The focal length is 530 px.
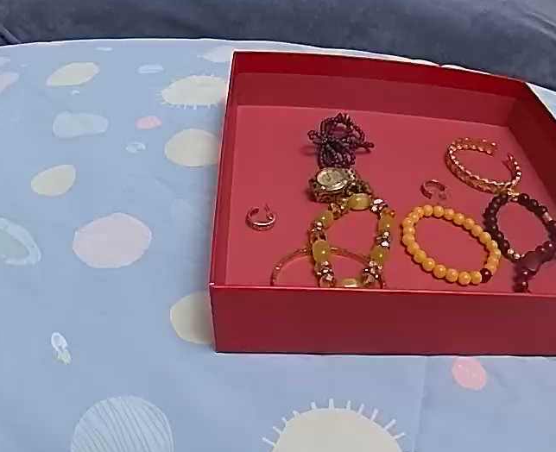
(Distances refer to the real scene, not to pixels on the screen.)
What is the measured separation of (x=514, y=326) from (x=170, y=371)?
169mm

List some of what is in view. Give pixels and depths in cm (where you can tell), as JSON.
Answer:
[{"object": "orange bead bracelet", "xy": [452, 247]}, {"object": "dark red bead bracelet", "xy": [534, 242]}, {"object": "gold cuff", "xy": [483, 165], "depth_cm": 38.7}, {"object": "watch", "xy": [336, 184], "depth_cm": 32.9}, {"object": "shallow red box", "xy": [431, 311], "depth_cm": 22.9}]

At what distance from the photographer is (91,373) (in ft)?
0.773

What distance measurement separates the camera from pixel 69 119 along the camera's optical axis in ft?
1.360

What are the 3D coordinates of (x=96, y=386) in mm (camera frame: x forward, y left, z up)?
(231, 86, -74)

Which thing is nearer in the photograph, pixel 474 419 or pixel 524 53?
pixel 474 419

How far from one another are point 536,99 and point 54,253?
0.368 m

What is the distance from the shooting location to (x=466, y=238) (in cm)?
32.3

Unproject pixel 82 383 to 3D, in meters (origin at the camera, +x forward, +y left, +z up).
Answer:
(0.232, 0.093, -0.073)

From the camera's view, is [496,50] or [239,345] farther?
[496,50]

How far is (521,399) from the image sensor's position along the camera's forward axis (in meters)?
0.237

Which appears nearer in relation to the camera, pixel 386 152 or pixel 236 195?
pixel 236 195

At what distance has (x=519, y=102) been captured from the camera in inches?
16.22

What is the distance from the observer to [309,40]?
2.949ft

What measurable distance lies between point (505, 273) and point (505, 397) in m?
0.088

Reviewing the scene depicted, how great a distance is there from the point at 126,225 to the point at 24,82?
0.267 m

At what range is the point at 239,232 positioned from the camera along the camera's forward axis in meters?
0.313

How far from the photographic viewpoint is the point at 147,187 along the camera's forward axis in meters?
0.344
